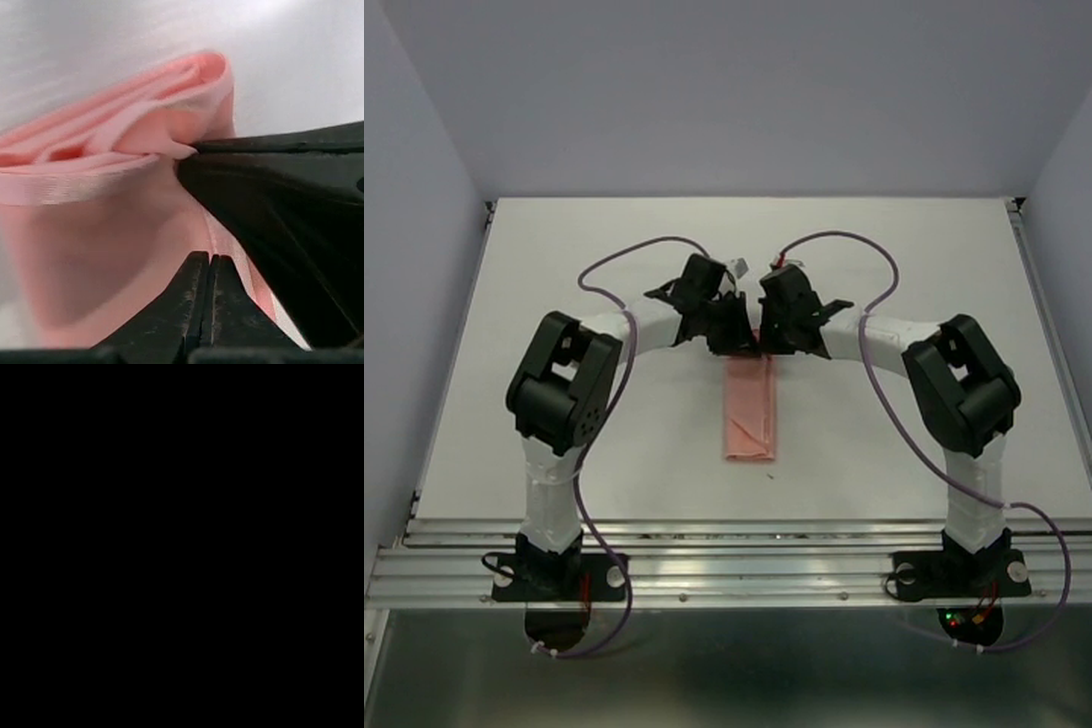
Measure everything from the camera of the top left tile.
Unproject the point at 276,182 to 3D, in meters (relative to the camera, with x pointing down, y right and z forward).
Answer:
(0.000, 0.026, 0.131)

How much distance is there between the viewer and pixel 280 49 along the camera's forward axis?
185mm

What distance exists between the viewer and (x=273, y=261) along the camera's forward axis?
144mm

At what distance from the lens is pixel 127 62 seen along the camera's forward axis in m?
0.155

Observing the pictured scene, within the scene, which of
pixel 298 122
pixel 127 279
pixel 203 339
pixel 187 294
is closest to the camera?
pixel 203 339

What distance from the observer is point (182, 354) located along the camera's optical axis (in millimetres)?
71

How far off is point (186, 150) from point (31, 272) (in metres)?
0.059

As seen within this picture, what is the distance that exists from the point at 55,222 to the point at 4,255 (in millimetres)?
24

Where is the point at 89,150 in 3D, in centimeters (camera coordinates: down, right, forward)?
(-0.8, -2.5, 13.5)

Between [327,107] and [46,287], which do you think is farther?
[327,107]

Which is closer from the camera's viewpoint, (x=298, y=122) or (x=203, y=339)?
(x=203, y=339)

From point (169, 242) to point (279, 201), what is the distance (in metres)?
0.044

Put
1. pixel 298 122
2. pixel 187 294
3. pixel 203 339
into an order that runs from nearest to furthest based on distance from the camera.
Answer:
1. pixel 203 339
2. pixel 187 294
3. pixel 298 122

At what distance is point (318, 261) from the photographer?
12.5cm

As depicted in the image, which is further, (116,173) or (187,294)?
(116,173)

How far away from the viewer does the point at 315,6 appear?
0.189 meters

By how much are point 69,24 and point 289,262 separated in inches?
3.69

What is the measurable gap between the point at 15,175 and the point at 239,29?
0.093m

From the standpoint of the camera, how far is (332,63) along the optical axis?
20.2 cm

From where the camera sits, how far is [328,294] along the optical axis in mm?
127

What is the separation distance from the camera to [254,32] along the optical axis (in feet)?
0.578

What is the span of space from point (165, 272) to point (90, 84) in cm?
6.5

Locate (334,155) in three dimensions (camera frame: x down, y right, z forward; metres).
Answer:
(-0.007, 0.041, 0.125)
